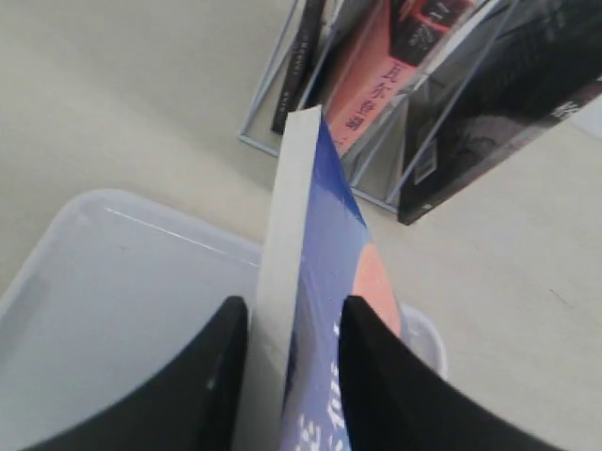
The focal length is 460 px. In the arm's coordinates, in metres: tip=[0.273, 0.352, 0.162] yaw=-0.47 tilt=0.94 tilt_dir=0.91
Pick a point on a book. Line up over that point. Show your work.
Book: at (310, 25)
Going straight down, the gripper lands at: (212, 417)
Error right in the image ≈ 0.027 m
Error up in the image ≈ 0.217 m
Image right, in the arm's axes = (cos(yaw), sin(yaw)) = (cos(-0.47), sin(-0.47)) = (0.892, -0.453)
Image up, in the arm's axes = (-sin(yaw), cos(yaw)) = (0.453, 0.892)
Move = error right × image right + error up × image up = 0.027 × (0.892, -0.453) + 0.217 × (0.453, 0.892) = (0.122, 0.181) m
Goal = tip + move = (0.273, 0.352) + (0.122, 0.181) = (0.395, 0.533) m
Distance to move = √(0.122² + 0.181²) = 0.218 m
Lined up already (within 0.02 m)? 0.218 ≥ 0.02, so no
